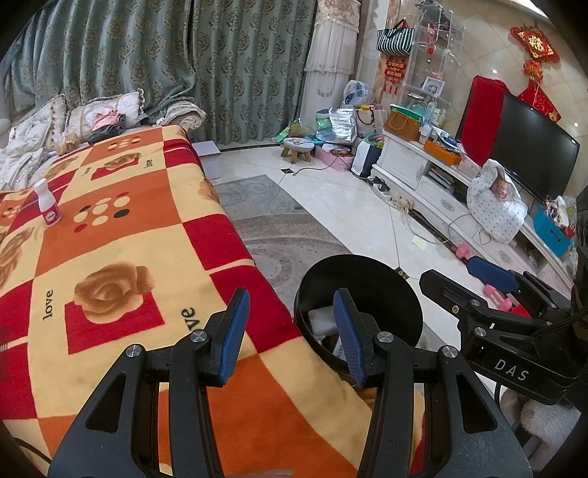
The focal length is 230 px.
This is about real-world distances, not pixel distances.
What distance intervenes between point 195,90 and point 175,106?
41.9 cm

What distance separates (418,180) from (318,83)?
53.28 inches

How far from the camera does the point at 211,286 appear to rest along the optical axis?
0.274 meters

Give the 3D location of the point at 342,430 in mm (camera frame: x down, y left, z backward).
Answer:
(188, -51, -161)

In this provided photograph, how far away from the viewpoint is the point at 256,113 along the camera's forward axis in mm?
1985

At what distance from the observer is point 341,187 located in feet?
5.266

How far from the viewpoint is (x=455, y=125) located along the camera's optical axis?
4.158 feet

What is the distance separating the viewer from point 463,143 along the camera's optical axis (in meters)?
1.187

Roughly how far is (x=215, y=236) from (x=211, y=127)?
6.194 feet

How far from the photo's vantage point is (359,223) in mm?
1298

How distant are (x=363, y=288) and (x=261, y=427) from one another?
12.05 inches

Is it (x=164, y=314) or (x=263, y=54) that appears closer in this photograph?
(x=164, y=314)

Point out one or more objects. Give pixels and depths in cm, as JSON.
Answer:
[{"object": "blanket", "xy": [110, 265], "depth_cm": 26.4}]

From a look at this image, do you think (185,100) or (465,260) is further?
(185,100)

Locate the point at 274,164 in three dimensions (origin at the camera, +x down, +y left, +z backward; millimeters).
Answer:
(-617, 136, -1764)

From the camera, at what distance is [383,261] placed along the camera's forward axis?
108.2 cm

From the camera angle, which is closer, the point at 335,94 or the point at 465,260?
the point at 465,260

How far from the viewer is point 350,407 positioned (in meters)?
0.183
